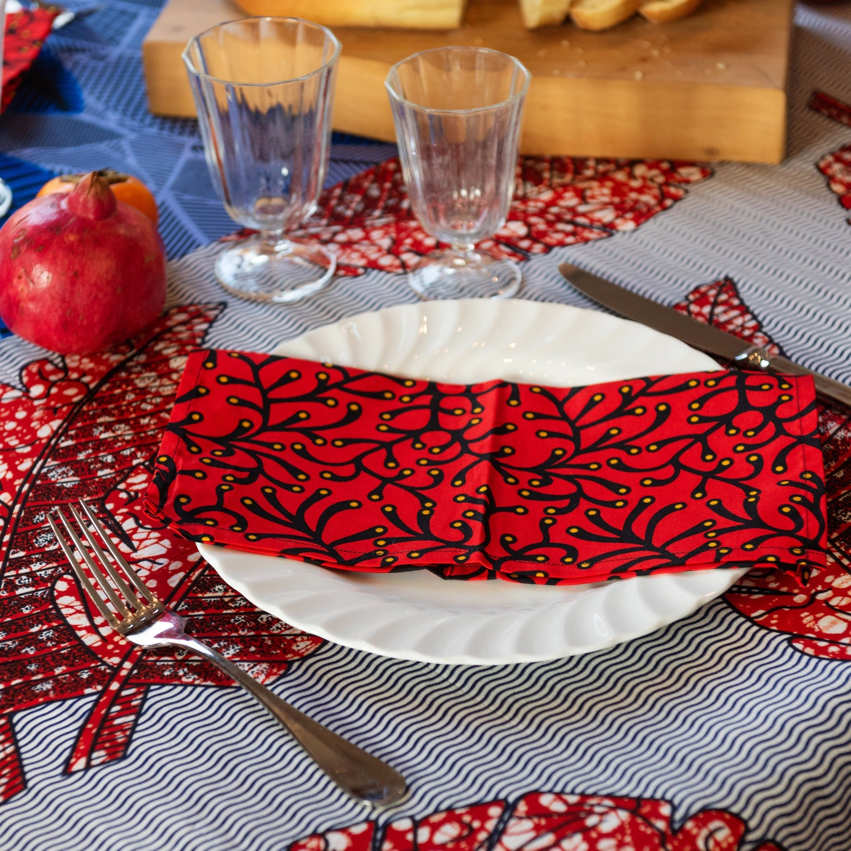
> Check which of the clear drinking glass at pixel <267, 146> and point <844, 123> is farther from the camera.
Probably point <844, 123>.
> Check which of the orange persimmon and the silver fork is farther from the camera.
Probably the orange persimmon.
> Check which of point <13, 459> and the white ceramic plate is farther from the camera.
Probably point <13, 459>.
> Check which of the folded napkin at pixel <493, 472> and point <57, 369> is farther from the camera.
Probably point <57, 369>.
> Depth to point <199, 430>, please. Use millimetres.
It's 626 mm away.
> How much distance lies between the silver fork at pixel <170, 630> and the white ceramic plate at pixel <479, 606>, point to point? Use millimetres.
Straight line: 131 mm.
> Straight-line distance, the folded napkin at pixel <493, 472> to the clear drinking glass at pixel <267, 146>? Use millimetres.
Around 239 mm.
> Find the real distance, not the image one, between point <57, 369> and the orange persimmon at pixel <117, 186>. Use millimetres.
Looks like 119 mm.
